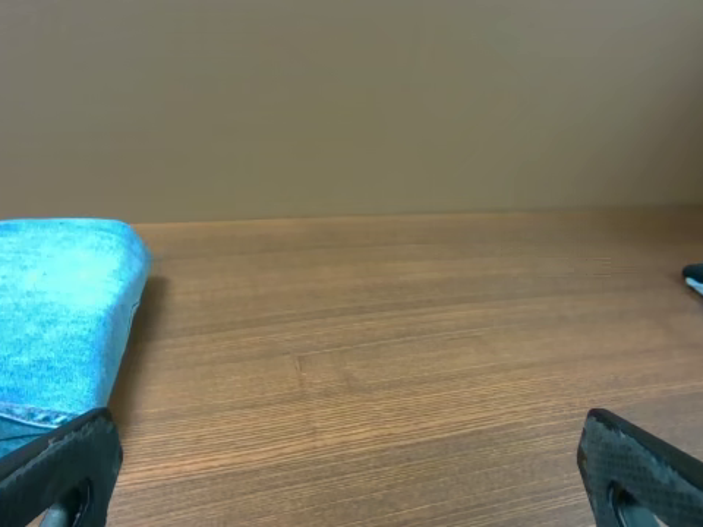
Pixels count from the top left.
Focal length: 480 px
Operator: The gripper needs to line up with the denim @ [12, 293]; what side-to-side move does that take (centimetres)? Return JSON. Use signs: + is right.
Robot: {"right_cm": -24.5}
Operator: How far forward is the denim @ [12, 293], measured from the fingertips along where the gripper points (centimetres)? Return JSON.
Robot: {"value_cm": 22.3}
